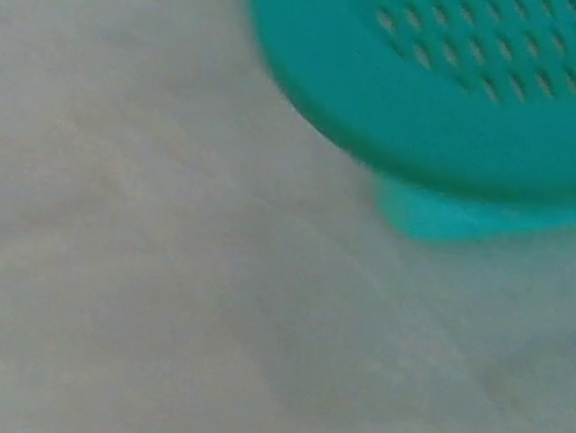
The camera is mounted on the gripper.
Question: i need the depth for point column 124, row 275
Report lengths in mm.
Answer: 178 mm

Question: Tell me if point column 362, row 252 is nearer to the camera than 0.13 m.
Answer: no

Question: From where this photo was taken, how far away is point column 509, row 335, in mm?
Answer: 172 mm

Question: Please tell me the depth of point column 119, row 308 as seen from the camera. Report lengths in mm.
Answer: 174 mm

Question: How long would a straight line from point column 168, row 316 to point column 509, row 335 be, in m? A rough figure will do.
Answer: 0.09 m

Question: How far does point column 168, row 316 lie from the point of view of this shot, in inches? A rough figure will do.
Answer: 7 in

